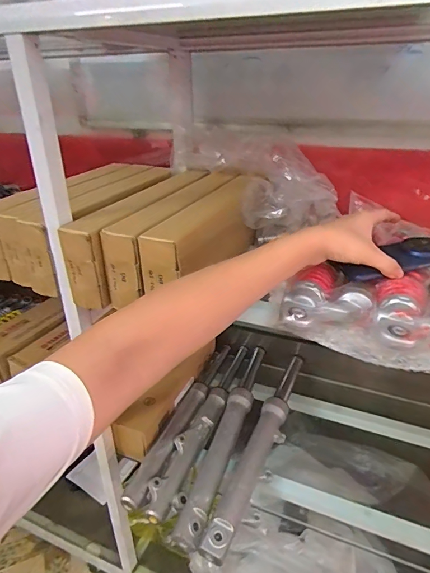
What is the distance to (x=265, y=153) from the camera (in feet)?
2.30

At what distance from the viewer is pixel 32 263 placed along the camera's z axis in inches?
22.20

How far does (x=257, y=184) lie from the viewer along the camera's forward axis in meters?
0.65

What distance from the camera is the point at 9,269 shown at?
1.952ft

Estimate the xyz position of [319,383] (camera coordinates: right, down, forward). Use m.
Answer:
(0.241, 0.222, 0.899)

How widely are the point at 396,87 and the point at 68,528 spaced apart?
125.2 centimetres

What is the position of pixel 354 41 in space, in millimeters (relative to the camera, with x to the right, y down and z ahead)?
(235, -414, 660)

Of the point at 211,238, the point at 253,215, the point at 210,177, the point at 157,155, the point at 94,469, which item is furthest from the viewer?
the point at 94,469

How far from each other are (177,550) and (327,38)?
1125 mm

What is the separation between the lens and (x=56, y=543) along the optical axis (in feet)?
3.23

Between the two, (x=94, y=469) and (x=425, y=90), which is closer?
(x=425, y=90)

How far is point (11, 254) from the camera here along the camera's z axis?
1.891 feet

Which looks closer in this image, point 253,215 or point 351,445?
point 253,215

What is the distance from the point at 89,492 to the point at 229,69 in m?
1.07

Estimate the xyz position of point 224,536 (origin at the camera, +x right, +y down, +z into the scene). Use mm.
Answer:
(14, 370, 577)

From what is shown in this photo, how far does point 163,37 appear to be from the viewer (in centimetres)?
62.7

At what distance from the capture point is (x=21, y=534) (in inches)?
41.54

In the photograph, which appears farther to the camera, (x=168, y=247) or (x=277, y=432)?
(x=277, y=432)

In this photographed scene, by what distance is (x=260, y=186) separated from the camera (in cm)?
65.1

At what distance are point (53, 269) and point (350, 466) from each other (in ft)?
2.47

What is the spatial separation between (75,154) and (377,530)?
106.1cm

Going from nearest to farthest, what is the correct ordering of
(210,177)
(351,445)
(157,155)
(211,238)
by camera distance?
1. (211,238)
2. (210,177)
3. (351,445)
4. (157,155)

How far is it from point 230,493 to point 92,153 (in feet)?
2.84
